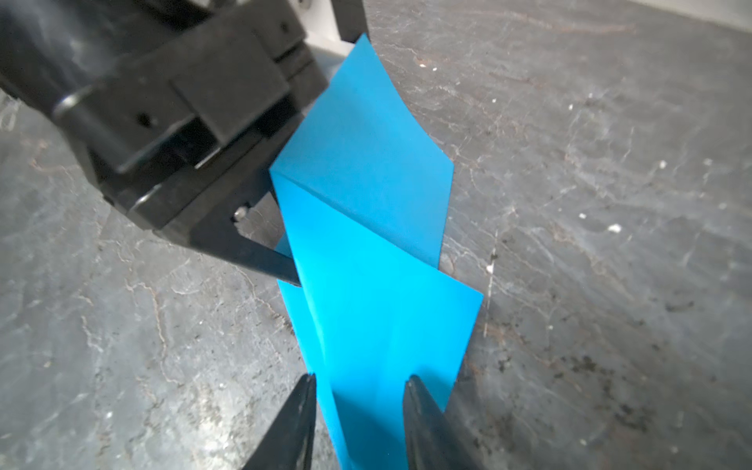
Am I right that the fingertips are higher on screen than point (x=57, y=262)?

no

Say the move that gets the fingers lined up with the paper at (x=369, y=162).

right 0.6 centimeters / up 6.0 centimeters

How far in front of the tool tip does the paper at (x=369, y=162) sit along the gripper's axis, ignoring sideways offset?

6.6 centimeters

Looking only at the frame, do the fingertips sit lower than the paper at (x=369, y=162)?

yes

